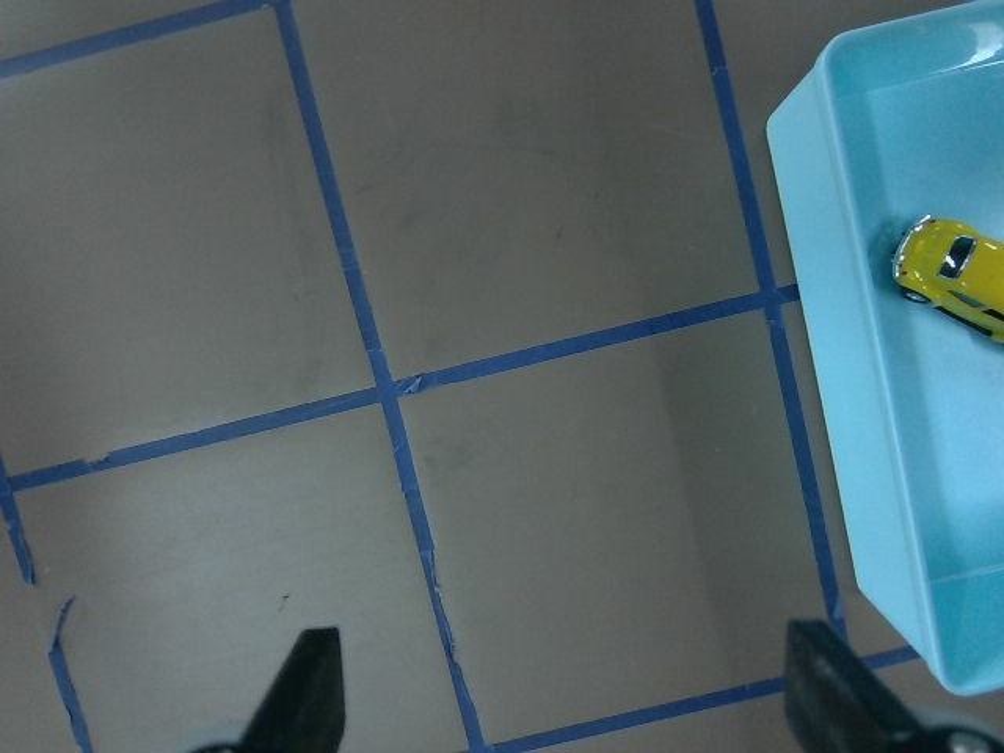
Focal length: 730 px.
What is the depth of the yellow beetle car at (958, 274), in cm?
38.6
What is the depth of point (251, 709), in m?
0.464
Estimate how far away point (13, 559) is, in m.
0.454
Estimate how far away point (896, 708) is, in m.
0.111
